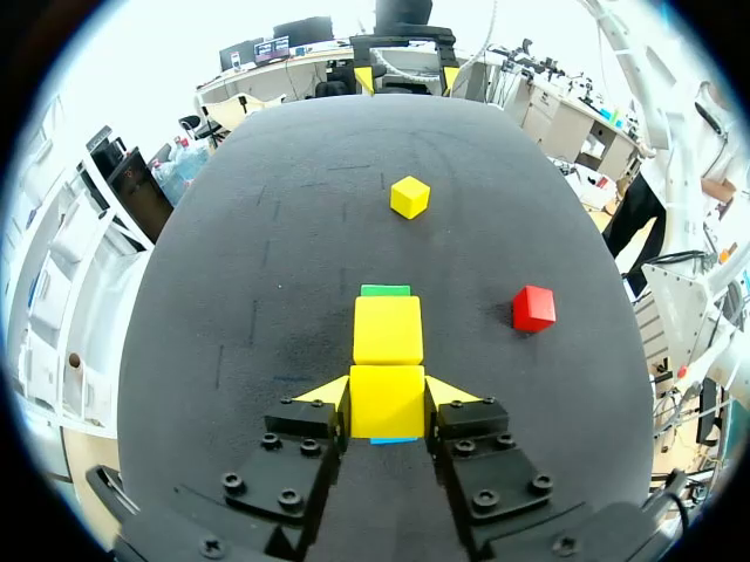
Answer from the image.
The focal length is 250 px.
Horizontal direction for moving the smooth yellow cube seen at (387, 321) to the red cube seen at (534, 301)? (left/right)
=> right
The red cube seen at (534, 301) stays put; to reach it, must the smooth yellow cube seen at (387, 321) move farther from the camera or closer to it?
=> farther
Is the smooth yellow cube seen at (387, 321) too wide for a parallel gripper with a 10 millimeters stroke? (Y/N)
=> Y
